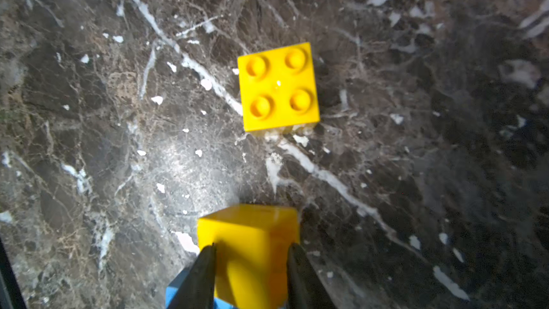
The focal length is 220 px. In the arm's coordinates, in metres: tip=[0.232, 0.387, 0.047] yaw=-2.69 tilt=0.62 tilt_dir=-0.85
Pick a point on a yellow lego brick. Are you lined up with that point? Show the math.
Yellow lego brick: at (277, 73)
Going straight down, the gripper lands at: (248, 255)
Gap right in the picture ~ 0.014 m
Gap up in the picture ~ 0.072 m
Picture right, in the arm's axes = (cos(yaw), sin(yaw)) = (cos(-2.69), sin(-2.69)) = (-0.900, -0.436)
Picture up, in the arm's axes = (-sin(yaw), cos(yaw)) = (0.436, -0.900)
Move = gap right * picture right + gap up * picture up = 0.014 * (-0.900, -0.436) + 0.072 * (0.436, -0.900) = (0.019, -0.071) m
Goal = tip + move = (0.232, 0.387) + (0.019, -0.071) = (0.251, 0.316) m
Length of the move = sqrt(0.019**2 + (-0.071)**2) = 0.073 m
Lined up (within 0.02 m)? 0.073 >= 0.02, so no
